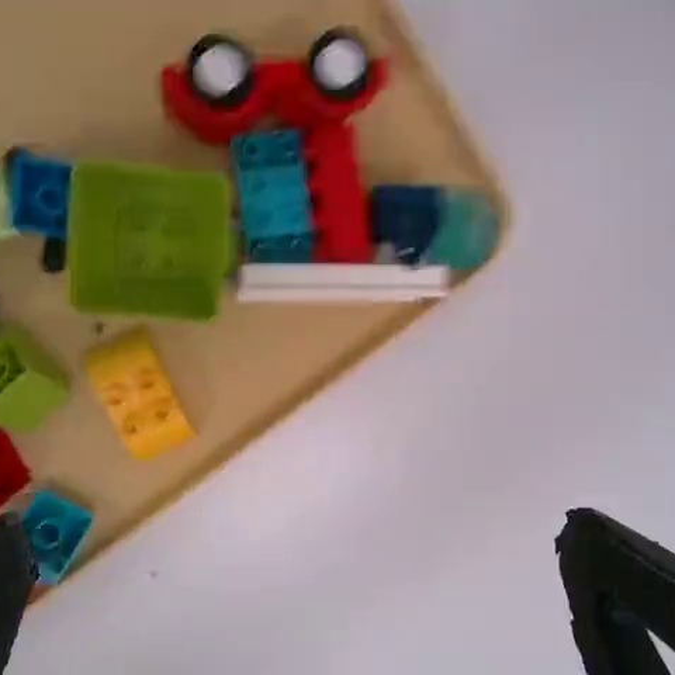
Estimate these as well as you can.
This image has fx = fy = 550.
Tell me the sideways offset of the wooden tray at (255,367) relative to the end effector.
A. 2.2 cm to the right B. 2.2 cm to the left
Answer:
B
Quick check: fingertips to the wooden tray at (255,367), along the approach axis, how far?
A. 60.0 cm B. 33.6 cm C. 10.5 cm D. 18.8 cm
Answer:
D
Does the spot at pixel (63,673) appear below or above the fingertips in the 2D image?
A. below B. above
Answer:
A
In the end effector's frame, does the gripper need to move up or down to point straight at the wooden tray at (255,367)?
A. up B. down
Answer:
B
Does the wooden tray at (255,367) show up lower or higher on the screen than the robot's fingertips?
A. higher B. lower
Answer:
A
